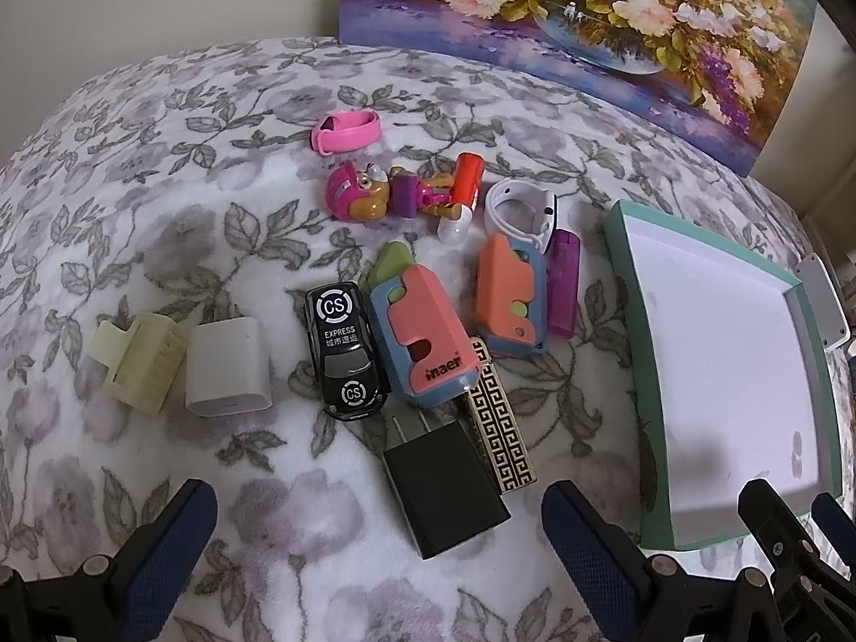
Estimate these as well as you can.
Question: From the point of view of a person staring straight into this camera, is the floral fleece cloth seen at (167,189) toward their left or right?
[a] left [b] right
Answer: [b]

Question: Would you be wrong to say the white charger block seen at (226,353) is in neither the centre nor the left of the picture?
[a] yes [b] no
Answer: [a]

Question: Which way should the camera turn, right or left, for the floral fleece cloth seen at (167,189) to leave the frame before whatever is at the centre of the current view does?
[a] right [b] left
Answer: [a]

